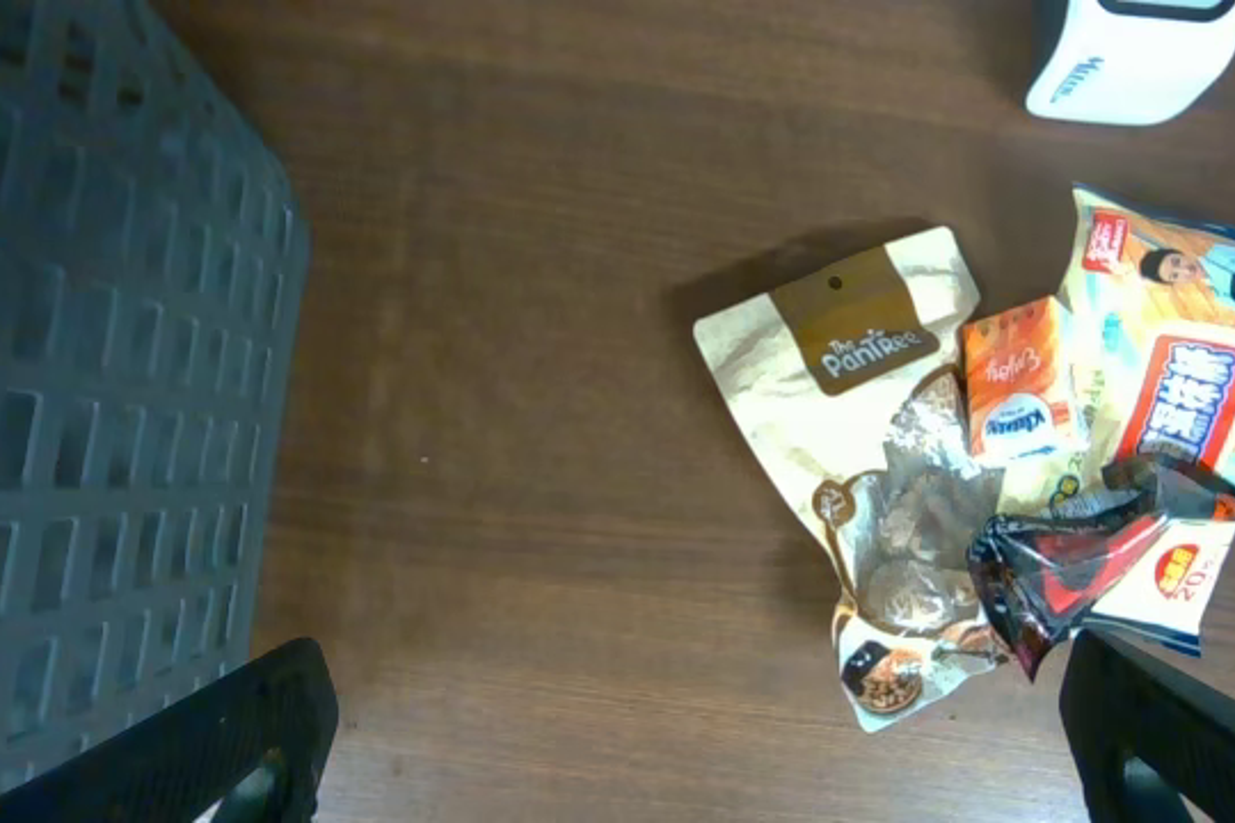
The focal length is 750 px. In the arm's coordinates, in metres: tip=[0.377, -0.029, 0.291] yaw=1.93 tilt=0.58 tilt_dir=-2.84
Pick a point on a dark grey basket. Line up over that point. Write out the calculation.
Dark grey basket: pixel (140, 238)
Going straight down, the gripper lands at: (678, 547)
Offset right in the image ~ -0.189 m
Offset up in the image ~ 0.111 m
Image right, in the arm's axes = (cos(yaw), sin(yaw)) = (cos(1.93), sin(1.93)) = (-0.352, 0.936)
Image up, in the arm's axes = (-sin(yaw), cos(yaw)) = (-0.936, -0.352)
Move = offset right * image right + offset up * image up = -0.189 * (-0.352, 0.936) + 0.111 * (-0.936, -0.352) = (-0.037, -0.216) m
Target = tip + move = (0.377, -0.029) + (-0.037, -0.216) = (0.340, -0.245) m
Length of the move = sqrt((-0.037)**2 + (-0.216)**2) = 0.219 m
Lined up before the move (within 0.02 m)? 0.219 >= 0.02, so no
